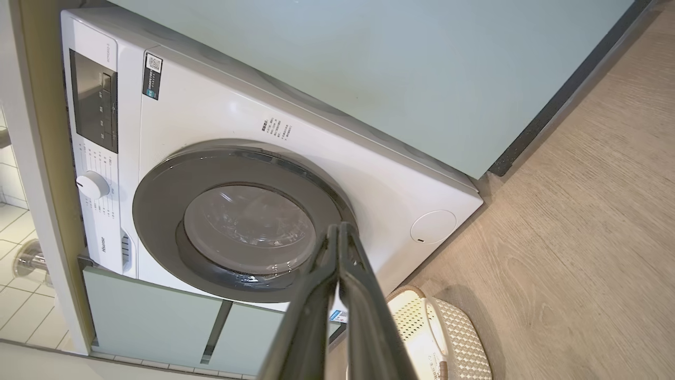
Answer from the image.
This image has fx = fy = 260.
camera depth of pixel x=599, y=141 = 0.438 metres
camera depth of pixel x=414, y=91 = 0.439 metres
camera depth of pixel x=483, y=362 = 0.440 metres
camera depth of pixel x=489, y=290 = 0.537 metres
camera depth of pixel x=152, y=216 = 0.522 metres
